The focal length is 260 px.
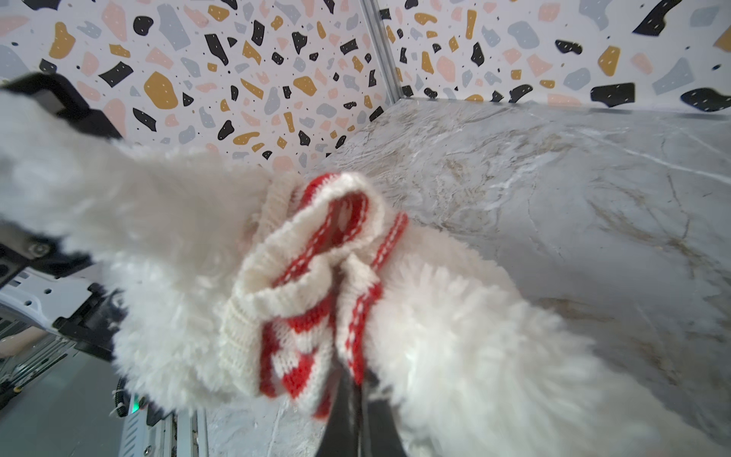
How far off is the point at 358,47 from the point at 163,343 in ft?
2.655

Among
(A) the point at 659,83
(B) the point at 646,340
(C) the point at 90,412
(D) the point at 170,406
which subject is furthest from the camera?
(C) the point at 90,412

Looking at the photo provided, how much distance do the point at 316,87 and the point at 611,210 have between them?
67.0 centimetres

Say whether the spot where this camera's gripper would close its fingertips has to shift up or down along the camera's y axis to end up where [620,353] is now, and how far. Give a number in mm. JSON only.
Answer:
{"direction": "down", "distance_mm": 49}

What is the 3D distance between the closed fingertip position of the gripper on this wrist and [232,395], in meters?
0.053

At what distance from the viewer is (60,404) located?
47.2 cm

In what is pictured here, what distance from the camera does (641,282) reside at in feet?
0.784

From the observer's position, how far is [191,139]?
23.92 inches

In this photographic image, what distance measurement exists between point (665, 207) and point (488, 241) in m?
0.173

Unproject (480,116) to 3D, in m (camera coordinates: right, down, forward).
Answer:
(0.251, -0.212, 0.534)

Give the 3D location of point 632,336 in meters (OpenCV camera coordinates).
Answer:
(0.230, 0.088, 0.216)

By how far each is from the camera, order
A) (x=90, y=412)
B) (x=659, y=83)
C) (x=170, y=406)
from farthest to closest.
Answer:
1. (x=90, y=412)
2. (x=659, y=83)
3. (x=170, y=406)

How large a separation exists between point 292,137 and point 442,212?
0.497 meters

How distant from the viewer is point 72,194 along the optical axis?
61mm

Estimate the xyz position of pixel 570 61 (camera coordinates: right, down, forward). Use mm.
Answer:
(356, -259, 434)

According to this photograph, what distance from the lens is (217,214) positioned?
90 millimetres

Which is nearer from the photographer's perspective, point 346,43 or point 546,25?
point 546,25

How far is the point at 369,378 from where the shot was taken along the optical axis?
0.264 ft

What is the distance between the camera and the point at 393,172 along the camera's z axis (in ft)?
1.741

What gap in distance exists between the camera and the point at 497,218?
35.2 cm

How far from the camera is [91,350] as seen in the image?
0.323 meters

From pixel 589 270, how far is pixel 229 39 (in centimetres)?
75.6

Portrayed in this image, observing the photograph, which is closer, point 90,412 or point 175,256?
point 175,256

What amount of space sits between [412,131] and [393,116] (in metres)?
0.127

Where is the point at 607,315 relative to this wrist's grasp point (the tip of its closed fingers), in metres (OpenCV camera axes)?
(0.226, 0.026, 0.138)

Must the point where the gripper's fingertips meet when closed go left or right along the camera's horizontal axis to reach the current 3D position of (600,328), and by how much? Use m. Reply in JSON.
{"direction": "right", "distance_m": 0.216}

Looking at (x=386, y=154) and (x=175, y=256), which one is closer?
(x=175, y=256)
